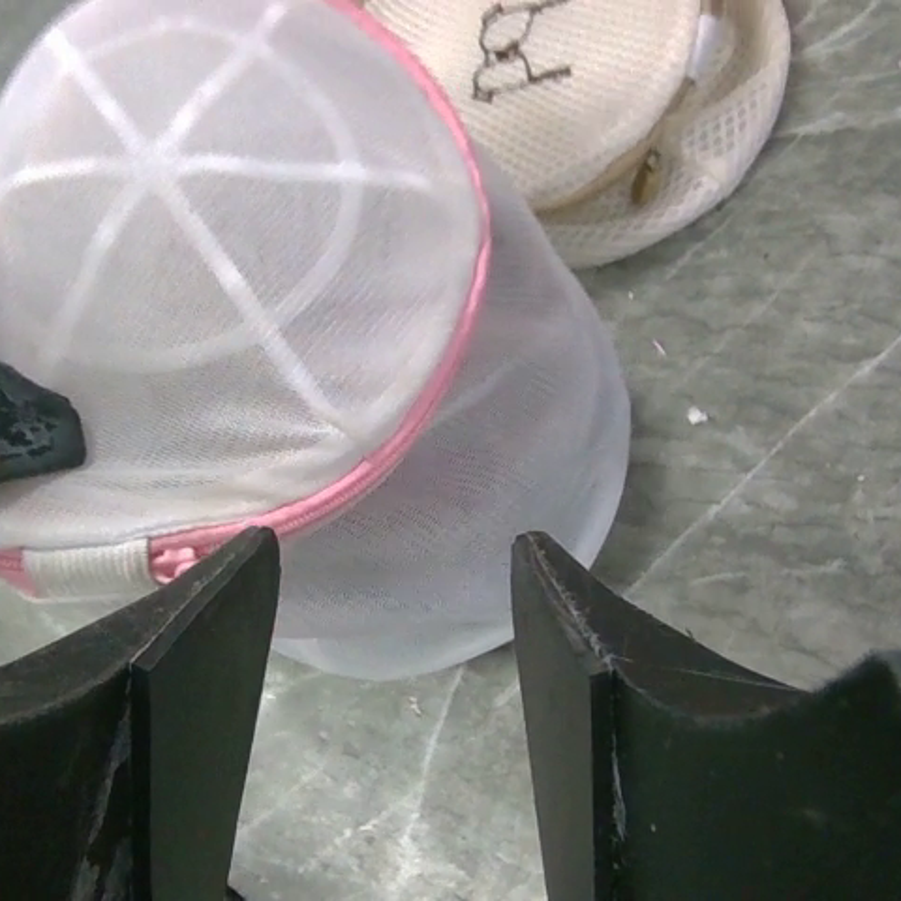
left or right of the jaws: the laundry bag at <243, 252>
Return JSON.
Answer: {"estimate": "left"}
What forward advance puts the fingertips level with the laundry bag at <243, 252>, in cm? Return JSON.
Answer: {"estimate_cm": 6.2}
